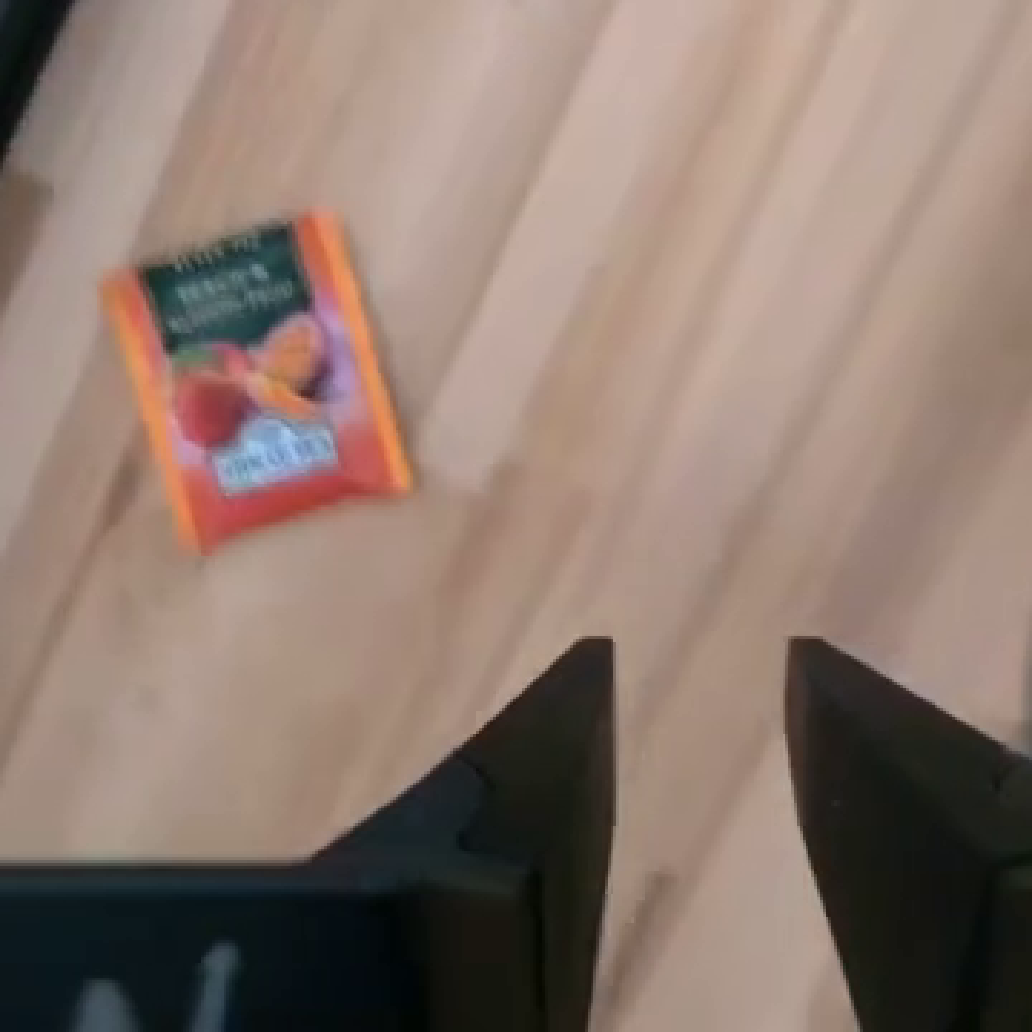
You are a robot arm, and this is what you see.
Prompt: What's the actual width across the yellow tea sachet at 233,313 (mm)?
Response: approximately 64 millimetres

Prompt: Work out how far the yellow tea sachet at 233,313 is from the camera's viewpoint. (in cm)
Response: approximately 24.1 centimetres

